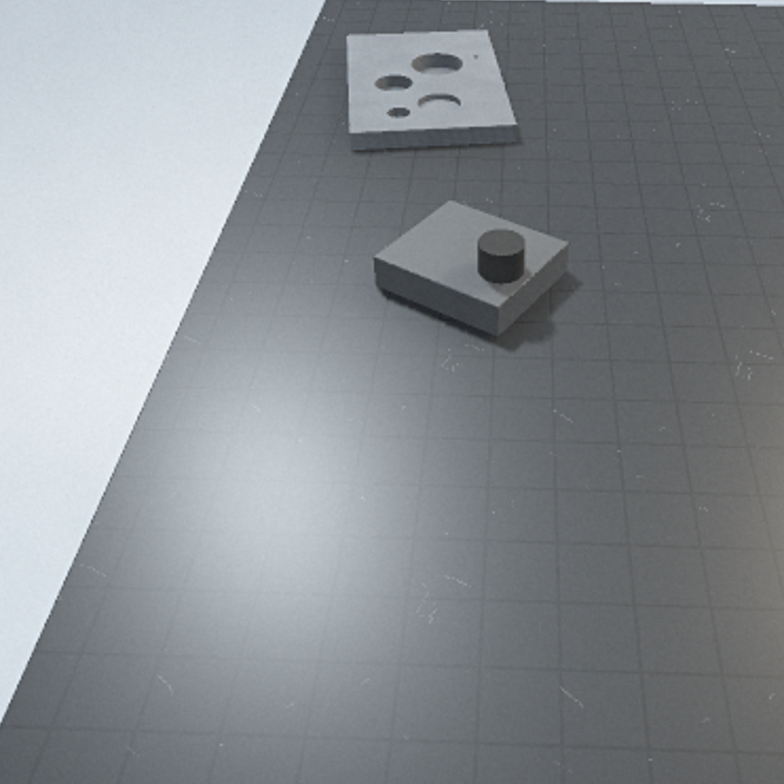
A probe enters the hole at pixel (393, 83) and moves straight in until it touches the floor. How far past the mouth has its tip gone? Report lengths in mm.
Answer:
12
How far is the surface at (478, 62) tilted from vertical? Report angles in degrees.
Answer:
90
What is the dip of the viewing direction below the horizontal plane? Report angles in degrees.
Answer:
42
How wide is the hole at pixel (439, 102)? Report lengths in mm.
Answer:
38
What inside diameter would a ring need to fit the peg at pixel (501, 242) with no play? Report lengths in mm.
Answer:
31
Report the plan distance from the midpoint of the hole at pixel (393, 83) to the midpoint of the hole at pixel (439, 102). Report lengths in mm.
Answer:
59
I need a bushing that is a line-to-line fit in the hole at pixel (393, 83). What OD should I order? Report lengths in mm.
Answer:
35
